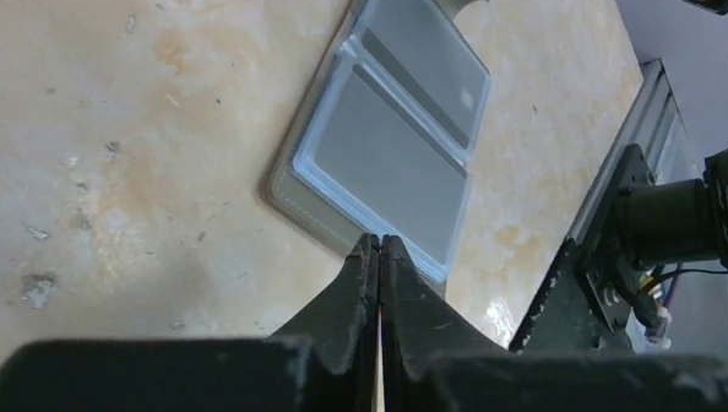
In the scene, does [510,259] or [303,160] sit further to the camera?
[510,259]

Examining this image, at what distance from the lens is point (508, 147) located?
330 mm

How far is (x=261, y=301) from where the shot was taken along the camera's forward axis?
187 millimetres

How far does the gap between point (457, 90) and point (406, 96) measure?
0.046 m

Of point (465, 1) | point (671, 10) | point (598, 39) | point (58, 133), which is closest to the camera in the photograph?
point (58, 133)

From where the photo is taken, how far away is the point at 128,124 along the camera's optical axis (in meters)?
0.164

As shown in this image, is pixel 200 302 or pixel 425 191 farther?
pixel 425 191

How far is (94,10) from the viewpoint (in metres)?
0.161

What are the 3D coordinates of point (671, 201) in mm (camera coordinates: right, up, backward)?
(229, 3, -387)

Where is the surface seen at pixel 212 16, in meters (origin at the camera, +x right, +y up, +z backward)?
(-0.055, 0.069, -0.190)

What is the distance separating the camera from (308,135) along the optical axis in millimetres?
199

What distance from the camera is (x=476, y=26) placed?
1.071 ft

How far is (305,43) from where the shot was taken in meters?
0.221

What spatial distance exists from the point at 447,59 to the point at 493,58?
0.074 m

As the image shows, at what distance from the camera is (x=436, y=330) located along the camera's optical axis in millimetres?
82

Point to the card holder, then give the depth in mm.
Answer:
[392,124], 234 mm

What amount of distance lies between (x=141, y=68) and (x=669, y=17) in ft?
2.122

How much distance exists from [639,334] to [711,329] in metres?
0.227
